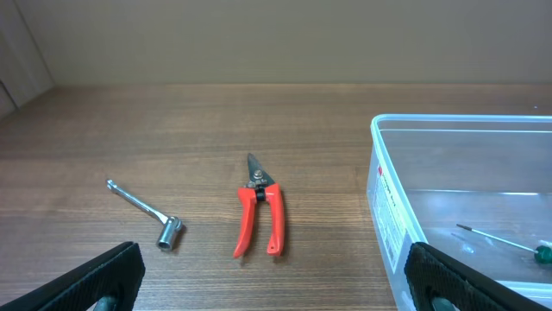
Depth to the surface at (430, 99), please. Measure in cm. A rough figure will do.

54 cm.

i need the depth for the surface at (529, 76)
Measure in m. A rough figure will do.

0.58 m.

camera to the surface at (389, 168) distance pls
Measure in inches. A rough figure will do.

9 in.

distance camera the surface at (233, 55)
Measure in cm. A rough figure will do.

59 cm.

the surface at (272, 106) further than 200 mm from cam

Yes.

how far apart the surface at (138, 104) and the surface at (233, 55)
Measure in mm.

217 mm.

